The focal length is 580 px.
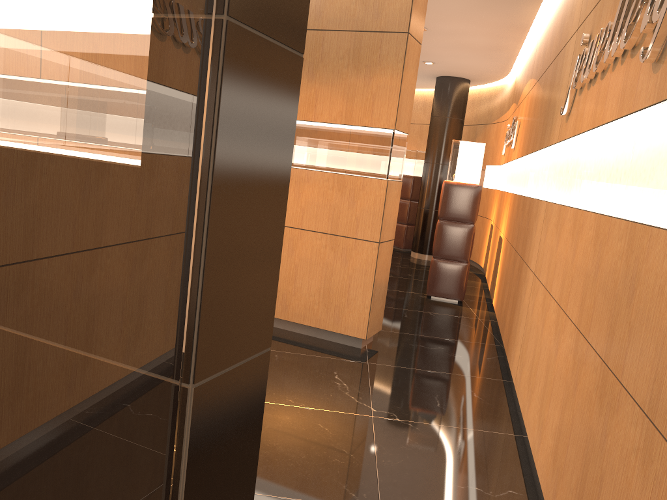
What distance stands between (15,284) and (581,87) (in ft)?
10.9

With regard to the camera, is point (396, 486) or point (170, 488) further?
point (396, 486)

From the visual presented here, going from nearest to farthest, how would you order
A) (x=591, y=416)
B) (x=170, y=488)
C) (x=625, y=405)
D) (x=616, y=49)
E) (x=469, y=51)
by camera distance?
(x=170, y=488), (x=625, y=405), (x=591, y=416), (x=616, y=49), (x=469, y=51)

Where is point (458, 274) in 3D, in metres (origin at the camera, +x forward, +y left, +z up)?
(7.20, -1.56, -0.30)

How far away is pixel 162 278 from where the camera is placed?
1248 millimetres

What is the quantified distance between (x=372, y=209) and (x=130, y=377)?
368 cm

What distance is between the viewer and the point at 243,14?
1.36m

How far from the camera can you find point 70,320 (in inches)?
37.8

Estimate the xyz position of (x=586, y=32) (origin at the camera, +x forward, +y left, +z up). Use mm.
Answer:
(3483, -1526, 1314)

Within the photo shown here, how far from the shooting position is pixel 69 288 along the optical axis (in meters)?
0.94

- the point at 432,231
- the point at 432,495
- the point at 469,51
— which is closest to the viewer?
the point at 432,495

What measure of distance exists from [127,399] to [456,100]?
32.4 ft

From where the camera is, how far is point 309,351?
4.69 metres

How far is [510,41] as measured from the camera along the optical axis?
727 centimetres

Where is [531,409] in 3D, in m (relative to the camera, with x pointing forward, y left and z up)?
(3.35, -1.15, -0.93)

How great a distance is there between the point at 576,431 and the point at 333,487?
1149mm

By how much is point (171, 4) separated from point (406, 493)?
2.44 meters

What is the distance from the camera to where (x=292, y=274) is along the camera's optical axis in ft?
16.7

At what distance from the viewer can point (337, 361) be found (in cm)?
454

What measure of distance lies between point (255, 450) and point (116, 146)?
3.77 feet

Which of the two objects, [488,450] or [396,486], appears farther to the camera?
[488,450]

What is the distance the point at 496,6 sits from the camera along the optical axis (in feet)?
19.4

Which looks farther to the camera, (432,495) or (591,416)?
(432,495)
